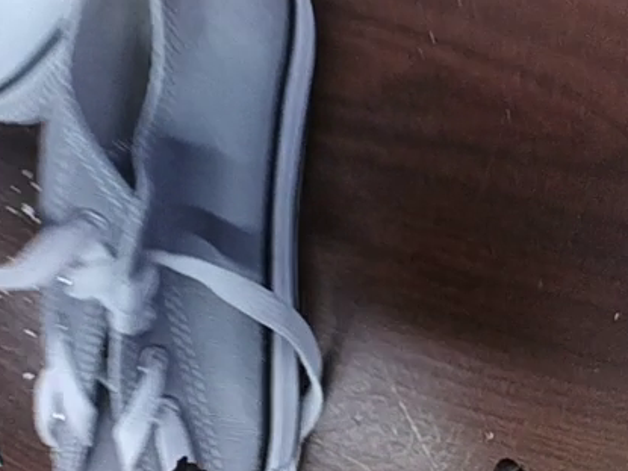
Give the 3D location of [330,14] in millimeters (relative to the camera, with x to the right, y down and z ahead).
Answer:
(5, -77, 168)

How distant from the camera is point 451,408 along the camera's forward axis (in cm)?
16.6

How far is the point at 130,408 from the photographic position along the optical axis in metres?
0.134

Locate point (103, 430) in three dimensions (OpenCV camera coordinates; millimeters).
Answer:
(-62, 58, 136)

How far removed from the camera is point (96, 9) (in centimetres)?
11.9

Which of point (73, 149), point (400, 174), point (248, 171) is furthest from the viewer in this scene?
point (400, 174)

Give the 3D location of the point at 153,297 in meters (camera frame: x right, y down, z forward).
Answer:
(-0.042, 0.016, 0.130)

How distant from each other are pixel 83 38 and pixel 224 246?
0.225 ft

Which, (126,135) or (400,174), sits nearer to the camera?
(126,135)

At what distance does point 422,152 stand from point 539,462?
0.118m

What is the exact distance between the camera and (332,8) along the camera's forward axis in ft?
0.550

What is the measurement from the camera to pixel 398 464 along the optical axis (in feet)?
0.562

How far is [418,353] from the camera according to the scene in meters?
0.168

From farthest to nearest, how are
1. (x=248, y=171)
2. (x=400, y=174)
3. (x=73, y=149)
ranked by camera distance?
(x=400, y=174)
(x=248, y=171)
(x=73, y=149)

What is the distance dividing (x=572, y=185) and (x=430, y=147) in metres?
0.049

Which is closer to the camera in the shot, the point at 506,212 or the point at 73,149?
the point at 73,149

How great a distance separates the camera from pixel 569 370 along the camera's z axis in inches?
6.16

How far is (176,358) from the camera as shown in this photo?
0.455 feet

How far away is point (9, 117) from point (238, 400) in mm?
132

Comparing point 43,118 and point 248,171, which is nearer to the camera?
point 248,171

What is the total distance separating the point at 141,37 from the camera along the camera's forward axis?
0.409 feet

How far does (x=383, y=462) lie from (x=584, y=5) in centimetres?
17.7

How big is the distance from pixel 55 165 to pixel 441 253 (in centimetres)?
12.0
